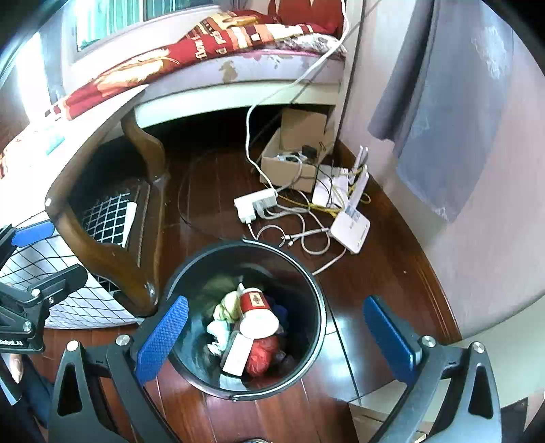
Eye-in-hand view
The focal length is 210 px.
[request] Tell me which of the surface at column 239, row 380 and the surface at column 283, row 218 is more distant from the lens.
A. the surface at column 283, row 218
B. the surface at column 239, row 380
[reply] A
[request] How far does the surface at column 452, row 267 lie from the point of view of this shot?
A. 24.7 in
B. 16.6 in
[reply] B
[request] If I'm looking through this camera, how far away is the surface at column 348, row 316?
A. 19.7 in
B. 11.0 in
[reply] A
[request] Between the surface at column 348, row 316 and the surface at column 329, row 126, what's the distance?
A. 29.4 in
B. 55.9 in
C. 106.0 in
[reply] A
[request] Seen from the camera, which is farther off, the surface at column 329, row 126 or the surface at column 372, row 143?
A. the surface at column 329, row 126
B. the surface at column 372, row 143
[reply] A
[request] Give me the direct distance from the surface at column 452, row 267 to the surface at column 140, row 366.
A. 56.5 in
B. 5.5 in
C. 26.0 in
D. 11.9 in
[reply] C
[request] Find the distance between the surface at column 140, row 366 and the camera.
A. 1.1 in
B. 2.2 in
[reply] B
